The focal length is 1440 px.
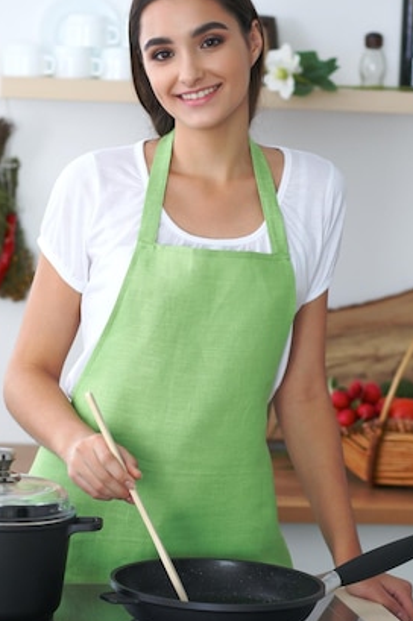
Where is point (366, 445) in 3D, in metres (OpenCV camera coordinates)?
(0.34, 0.29, 3.07)

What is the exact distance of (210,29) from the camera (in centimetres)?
204

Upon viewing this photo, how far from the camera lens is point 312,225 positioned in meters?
2.11

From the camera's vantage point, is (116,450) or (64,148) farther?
(64,148)

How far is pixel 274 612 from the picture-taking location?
1.54 m

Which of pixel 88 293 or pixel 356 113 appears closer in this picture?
pixel 88 293

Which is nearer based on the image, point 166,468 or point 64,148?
point 166,468

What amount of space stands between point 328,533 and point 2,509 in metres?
0.68

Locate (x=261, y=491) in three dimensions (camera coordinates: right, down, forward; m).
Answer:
(0.08, 0.26, 2.06)

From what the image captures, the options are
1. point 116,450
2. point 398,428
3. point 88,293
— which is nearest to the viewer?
point 116,450

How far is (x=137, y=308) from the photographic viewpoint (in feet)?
6.66

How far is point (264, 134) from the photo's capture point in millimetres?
3470

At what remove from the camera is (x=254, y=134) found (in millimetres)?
3461

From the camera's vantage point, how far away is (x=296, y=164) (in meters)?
2.15

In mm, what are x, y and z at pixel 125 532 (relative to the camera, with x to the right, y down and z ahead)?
(-112, 306, 1980)

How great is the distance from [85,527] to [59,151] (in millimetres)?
1966

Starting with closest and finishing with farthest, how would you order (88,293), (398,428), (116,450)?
(116,450)
(88,293)
(398,428)

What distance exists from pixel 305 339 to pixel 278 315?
95 mm

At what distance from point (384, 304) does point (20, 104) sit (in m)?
1.00

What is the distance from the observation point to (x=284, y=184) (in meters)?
2.12

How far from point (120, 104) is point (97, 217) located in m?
1.47

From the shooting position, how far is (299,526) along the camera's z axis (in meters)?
2.97

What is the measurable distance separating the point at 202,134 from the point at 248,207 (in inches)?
4.9
